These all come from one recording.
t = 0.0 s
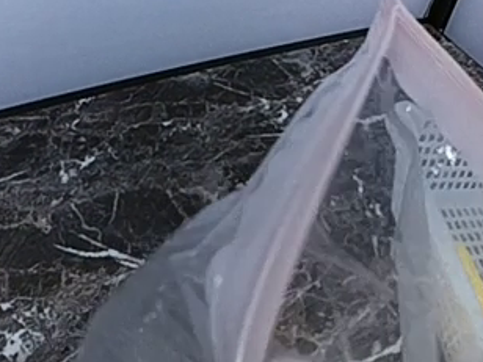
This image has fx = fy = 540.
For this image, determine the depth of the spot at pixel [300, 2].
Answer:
66.9 cm
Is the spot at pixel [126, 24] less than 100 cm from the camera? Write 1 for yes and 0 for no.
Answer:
1
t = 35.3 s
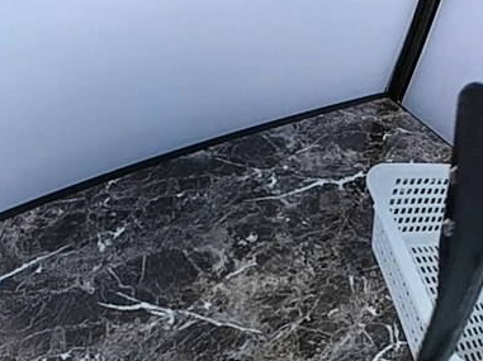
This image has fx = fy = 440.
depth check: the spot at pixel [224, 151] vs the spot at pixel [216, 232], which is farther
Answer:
the spot at pixel [224, 151]
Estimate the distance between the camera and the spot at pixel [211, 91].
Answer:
61.5 cm
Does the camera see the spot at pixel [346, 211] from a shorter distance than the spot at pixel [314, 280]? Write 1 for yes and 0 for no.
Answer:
0
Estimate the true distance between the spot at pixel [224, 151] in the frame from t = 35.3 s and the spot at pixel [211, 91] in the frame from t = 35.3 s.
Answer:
8.8 cm
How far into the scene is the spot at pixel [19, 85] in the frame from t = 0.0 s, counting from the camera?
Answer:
53.2 cm
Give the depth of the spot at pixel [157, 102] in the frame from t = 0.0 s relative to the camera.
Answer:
56.5 cm
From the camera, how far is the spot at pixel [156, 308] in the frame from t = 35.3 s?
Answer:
42.8 cm
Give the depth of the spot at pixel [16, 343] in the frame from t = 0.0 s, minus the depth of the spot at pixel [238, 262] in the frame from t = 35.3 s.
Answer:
-12.2 cm
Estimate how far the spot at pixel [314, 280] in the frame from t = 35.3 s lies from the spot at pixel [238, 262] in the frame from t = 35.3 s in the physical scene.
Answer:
8.9 cm
